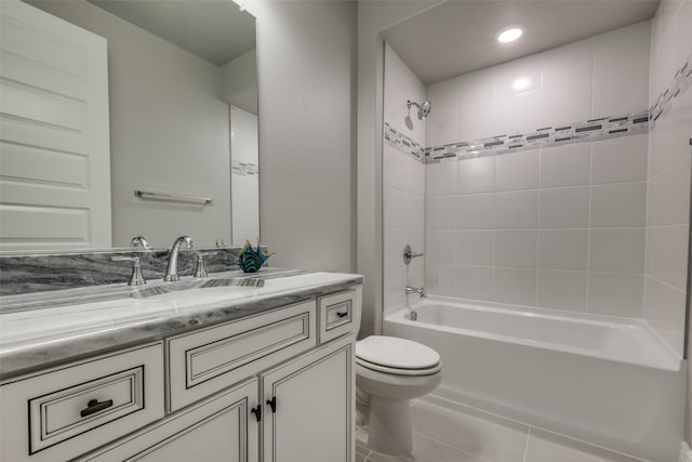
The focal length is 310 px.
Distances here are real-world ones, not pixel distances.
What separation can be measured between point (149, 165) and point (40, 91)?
304 mm

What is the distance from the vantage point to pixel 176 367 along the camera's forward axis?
0.57 meters

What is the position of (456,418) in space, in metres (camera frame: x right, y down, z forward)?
(0.60, 1.02, 1.66)

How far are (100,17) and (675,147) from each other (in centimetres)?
232

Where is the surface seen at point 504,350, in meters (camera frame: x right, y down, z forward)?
(0.83, 0.62, 1.60)

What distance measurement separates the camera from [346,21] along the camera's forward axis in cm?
189

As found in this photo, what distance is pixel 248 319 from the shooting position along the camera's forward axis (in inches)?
27.9

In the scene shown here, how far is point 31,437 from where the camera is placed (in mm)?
411

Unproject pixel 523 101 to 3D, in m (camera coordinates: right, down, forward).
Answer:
(1.25, -0.91, 2.16)

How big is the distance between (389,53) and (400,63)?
17 centimetres

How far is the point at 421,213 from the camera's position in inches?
98.0

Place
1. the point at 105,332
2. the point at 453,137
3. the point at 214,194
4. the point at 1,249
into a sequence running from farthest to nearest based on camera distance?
the point at 453,137 → the point at 214,194 → the point at 1,249 → the point at 105,332

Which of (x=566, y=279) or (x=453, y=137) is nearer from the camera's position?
(x=566, y=279)

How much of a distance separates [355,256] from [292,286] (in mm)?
1071

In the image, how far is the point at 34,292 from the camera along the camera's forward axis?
77cm

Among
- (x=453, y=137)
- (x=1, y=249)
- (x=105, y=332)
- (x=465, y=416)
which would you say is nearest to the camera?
(x=105, y=332)

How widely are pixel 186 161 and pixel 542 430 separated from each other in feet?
6.73

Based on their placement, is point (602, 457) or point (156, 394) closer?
point (156, 394)

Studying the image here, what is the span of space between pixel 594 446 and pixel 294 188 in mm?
1859

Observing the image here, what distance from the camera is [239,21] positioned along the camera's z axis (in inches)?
50.4

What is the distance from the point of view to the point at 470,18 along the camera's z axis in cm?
177

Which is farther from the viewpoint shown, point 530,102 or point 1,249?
point 530,102

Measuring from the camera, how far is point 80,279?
0.85 meters
